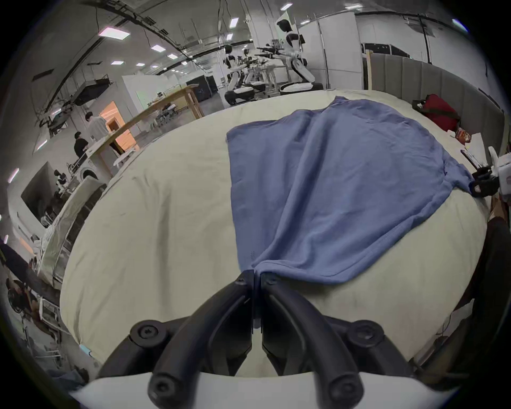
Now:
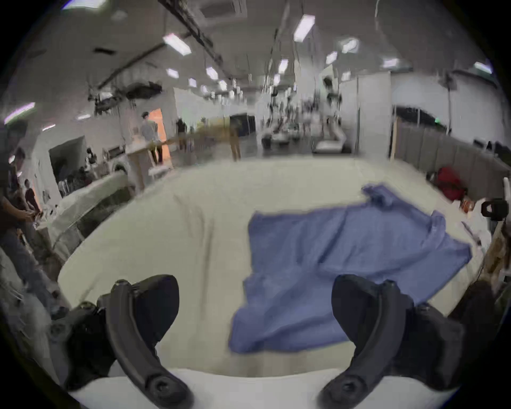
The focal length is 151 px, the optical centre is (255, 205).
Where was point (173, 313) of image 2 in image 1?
on the gripper
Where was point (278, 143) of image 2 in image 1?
[243, 95]
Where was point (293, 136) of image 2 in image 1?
[258, 86]
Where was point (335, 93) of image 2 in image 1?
[295, 34]
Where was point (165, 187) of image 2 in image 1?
[126, 171]
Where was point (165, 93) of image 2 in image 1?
[114, 84]
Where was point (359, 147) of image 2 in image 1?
[331, 86]
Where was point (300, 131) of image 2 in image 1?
[264, 81]
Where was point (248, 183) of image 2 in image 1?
[211, 133]
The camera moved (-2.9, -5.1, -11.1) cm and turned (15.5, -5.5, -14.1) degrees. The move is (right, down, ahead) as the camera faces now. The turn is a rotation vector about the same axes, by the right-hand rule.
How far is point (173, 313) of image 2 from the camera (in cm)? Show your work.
Same point in image 1: it moves with the camera, so can't triangulate
Depth by eye: about 7.2 cm
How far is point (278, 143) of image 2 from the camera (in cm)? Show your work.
Same point in image 1: (243, 95)
Lens distortion: too large to triangulate
Depth by eye: about 361.5 cm
